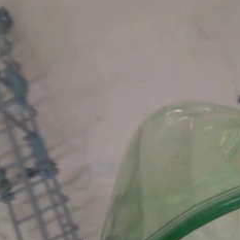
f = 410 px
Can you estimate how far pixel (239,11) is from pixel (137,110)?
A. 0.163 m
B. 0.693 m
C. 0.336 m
A. 0.163 m
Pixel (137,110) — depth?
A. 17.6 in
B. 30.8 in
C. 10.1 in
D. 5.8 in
A. 17.6 in
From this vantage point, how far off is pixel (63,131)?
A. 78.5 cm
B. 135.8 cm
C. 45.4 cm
C. 45.4 cm
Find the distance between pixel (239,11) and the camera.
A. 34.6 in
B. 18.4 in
B. 18.4 in
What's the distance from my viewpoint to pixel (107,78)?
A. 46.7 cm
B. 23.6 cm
A. 46.7 cm
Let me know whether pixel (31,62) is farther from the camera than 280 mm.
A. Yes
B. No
A. Yes
